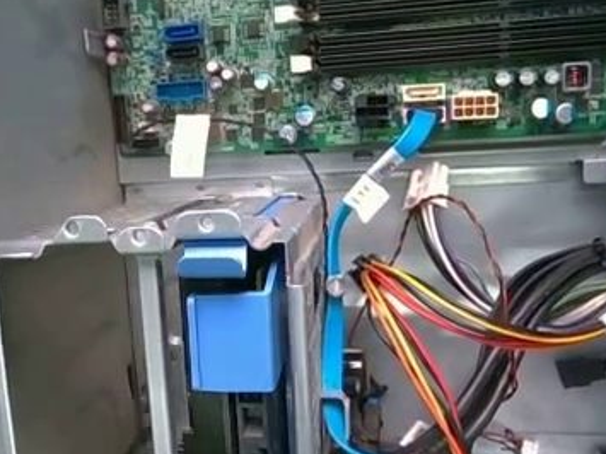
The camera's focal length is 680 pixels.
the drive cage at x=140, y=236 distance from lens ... 0.172 meters
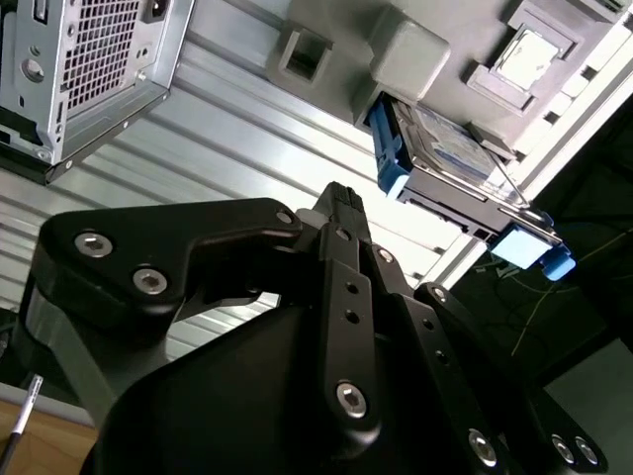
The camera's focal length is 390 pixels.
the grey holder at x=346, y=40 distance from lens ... 0.302 meters
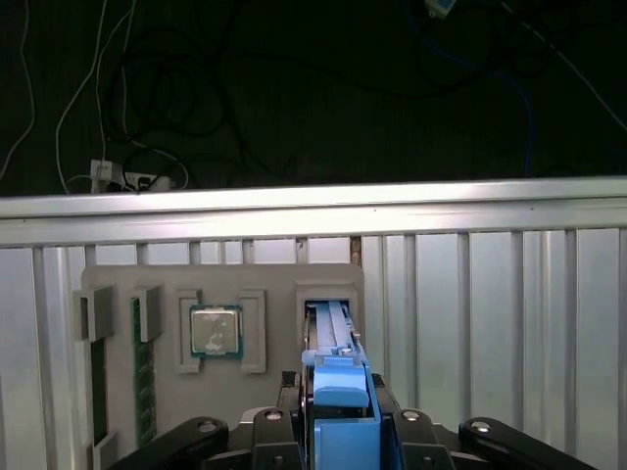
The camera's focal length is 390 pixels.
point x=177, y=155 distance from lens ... 1.117 meters
